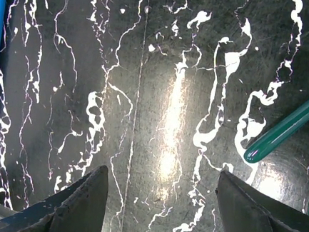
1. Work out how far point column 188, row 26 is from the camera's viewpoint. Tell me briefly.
Its depth is about 26.1 cm.
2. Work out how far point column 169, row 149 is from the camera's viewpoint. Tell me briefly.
Its depth is about 28.6 cm.
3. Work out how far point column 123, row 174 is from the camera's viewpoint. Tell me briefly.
Its depth is about 31.6 cm.
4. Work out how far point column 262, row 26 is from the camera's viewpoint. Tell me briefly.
Its depth is about 23.4 cm.
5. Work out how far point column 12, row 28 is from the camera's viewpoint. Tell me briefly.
Its depth is about 36.0 cm.
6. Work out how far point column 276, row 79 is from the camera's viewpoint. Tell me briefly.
Its depth is about 23.4 cm.
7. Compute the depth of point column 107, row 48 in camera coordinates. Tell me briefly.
Its depth is about 30.3 cm.
